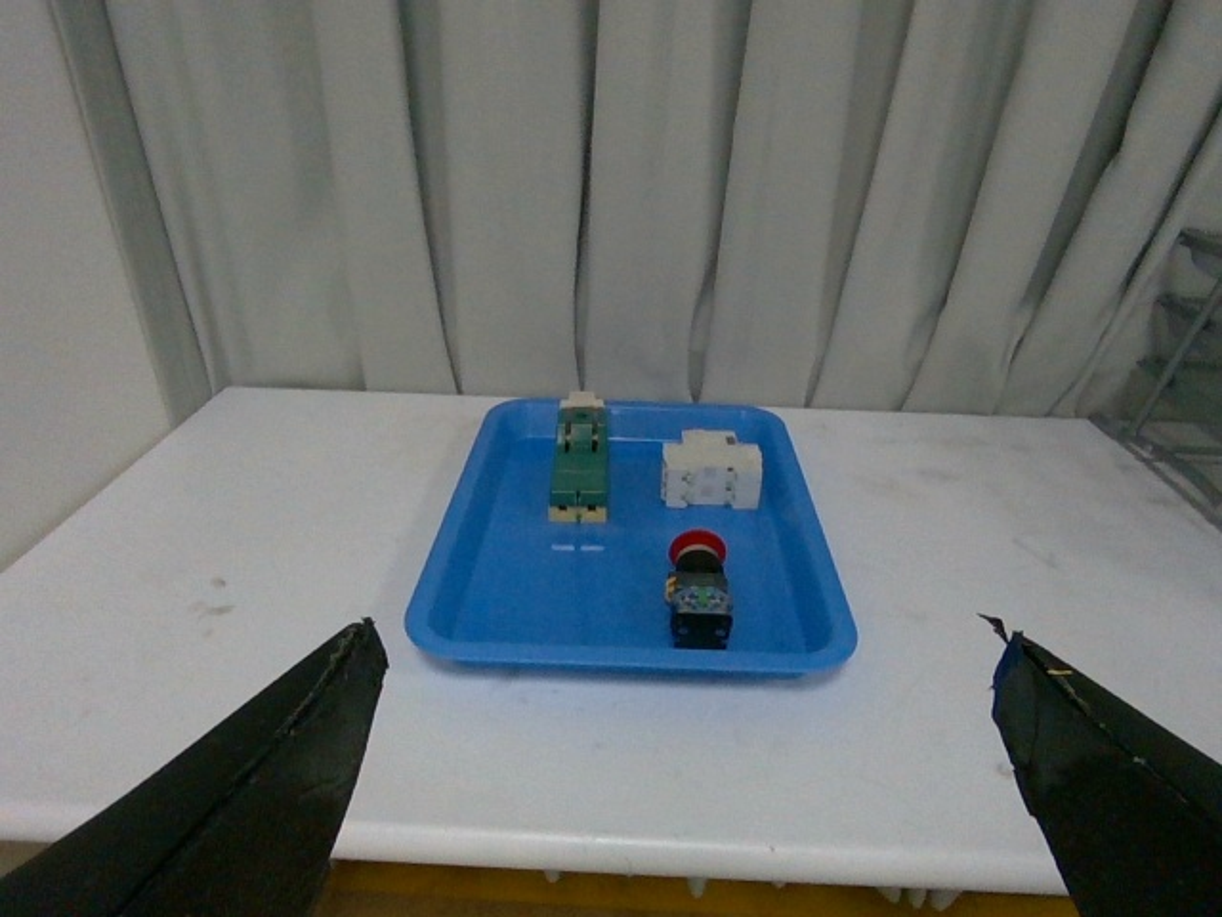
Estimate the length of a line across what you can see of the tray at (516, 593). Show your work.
Actual size: about 25.9 cm
Edge pixels: (442, 527), (827, 545)
Size in pixels = sqrt((827 - 442)^2 + (545 - 527)^2) = 385 px
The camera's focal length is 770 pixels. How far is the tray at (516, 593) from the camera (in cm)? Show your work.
Distance from the camera = focal length * actual size / size in pixels = 770 * 25.9 / 385 = 51.8 cm
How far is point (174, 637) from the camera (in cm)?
47.1
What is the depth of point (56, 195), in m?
0.554
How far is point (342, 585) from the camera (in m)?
0.515
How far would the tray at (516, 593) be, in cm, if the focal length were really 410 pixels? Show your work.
Distance from the camera = focal length * actual size / size in pixels = 410 * 25.9 / 385 = 27.6 cm
